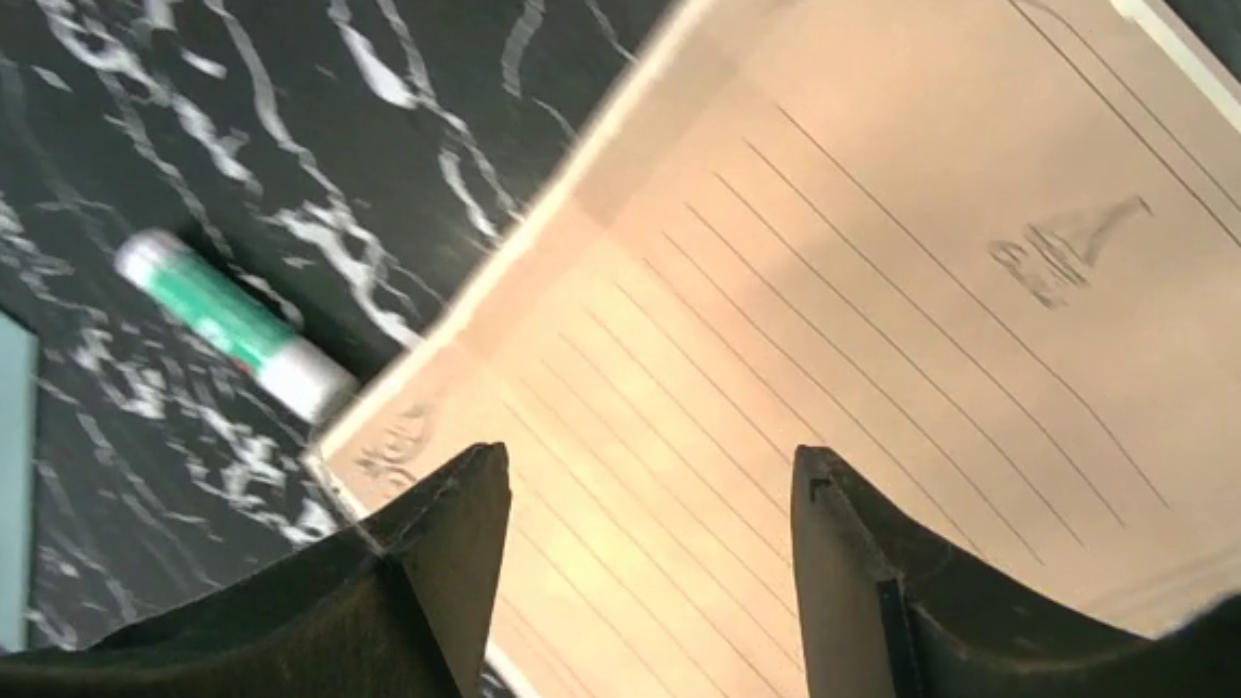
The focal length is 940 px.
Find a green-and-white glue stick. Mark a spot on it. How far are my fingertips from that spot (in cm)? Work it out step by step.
Where the fingertips would meet: at (642, 466), depth ≈ 14.9 cm
Green-and-white glue stick: at (202, 300), depth ≈ 29.3 cm
Ahead = object depth - fingertip depth = 29.3 - 14.9 = 14.4 cm
Right of the fingertips ≈ -14.6 cm
Down from the fingertips ≈ -3.5 cm
Total distance = sqrt(ahead^2 + right^2 + down^2) = sqrt(14.4^2 + (-14.6)^2 + (-3.5)^2) = 20.8 cm
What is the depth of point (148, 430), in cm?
36.0
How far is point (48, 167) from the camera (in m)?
0.321
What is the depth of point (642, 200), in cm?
23.3
